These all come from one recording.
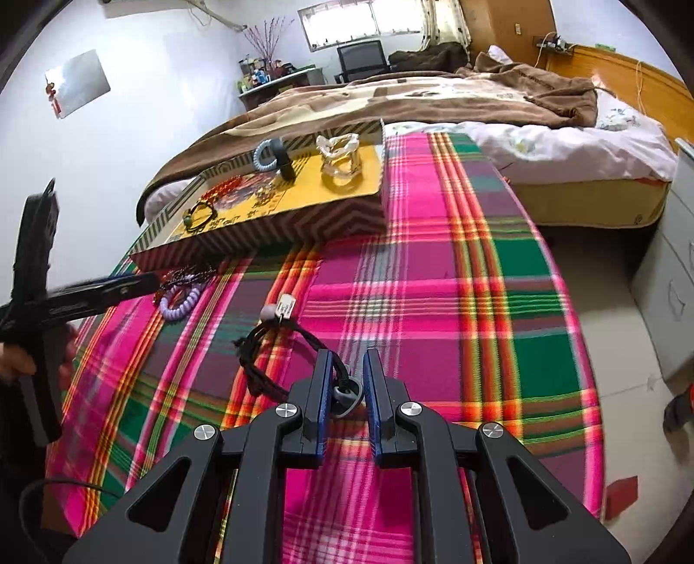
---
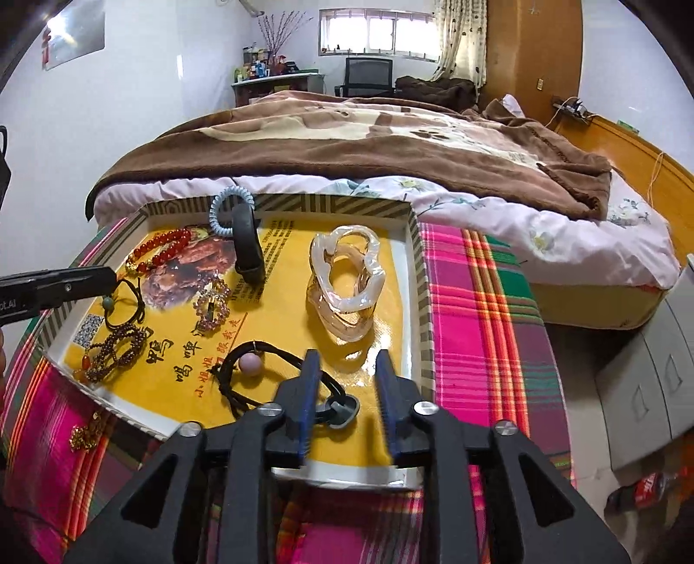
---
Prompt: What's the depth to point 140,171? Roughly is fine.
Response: It's roughly 47cm from the lens.

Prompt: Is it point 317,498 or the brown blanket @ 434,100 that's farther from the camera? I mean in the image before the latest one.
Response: My answer is the brown blanket @ 434,100.

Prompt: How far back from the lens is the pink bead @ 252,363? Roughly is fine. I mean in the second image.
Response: Roughly 14cm from the viewpoint.

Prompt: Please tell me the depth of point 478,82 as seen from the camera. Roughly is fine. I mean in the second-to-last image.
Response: Point 478,82 sits about 91cm away.

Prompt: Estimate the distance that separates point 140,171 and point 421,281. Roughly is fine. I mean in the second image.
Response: approx 71cm

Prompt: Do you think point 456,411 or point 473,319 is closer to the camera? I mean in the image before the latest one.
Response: Going with point 456,411.

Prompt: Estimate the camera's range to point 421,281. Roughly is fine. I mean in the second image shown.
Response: The depth is 17cm.

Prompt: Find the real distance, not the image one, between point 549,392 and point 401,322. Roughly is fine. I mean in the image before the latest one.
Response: The distance is about 9cm.

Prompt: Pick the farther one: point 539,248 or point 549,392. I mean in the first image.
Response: The farther one is point 539,248.

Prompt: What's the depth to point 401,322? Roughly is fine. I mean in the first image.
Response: Point 401,322 sits about 15cm away.

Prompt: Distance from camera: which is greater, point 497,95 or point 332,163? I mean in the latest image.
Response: That would be point 497,95.

